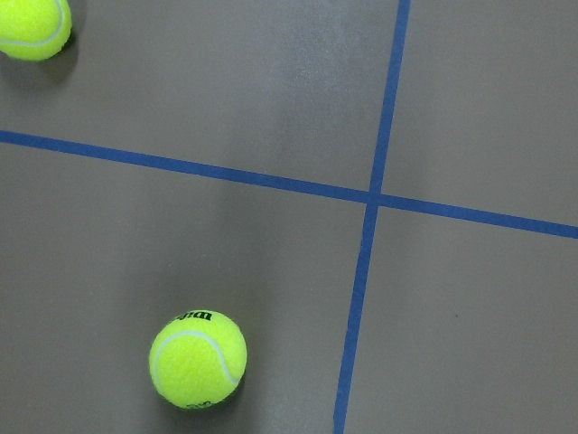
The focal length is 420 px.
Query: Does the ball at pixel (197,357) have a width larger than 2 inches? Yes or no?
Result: Yes
